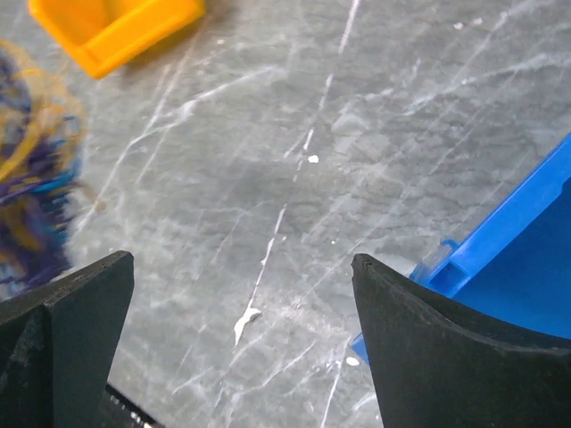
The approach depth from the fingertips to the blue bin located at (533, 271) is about 3 cm.
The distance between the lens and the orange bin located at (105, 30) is 31 cm.
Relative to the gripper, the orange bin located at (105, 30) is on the left.
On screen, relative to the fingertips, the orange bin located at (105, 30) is higher.
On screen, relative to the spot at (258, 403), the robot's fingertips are higher.
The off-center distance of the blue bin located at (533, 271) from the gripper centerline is 16 cm right.
